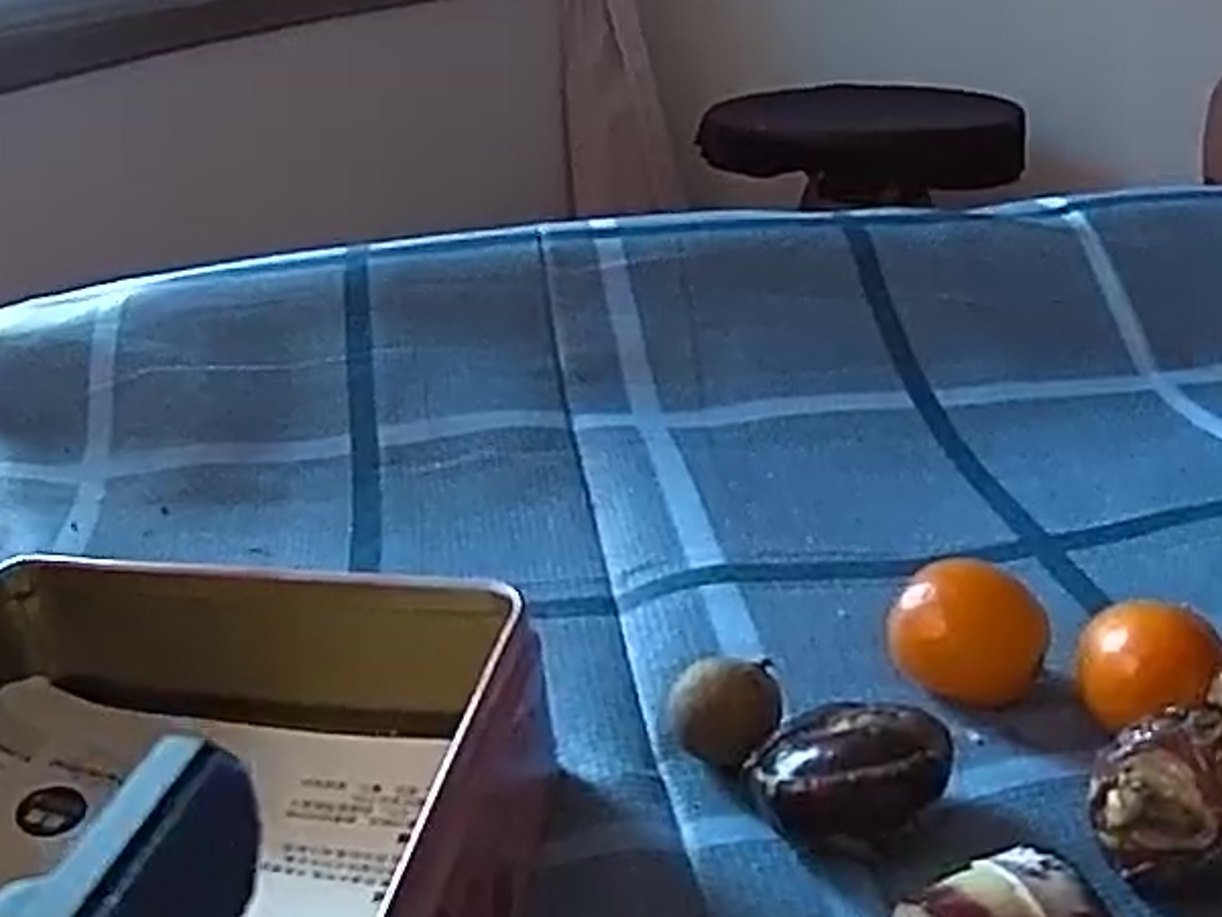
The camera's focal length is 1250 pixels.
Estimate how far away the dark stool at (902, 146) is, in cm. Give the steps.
Actual size: about 57.3 cm
Opposite edges: (698, 146), (1023, 146)
Apparent size = 1023 - 698 = 325 px
Depth = focal length * actual size / apparent size = 1250 * 57.3 / 325 = 220.4 cm
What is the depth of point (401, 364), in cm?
45.0
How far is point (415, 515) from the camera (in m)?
0.396
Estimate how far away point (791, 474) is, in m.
0.418
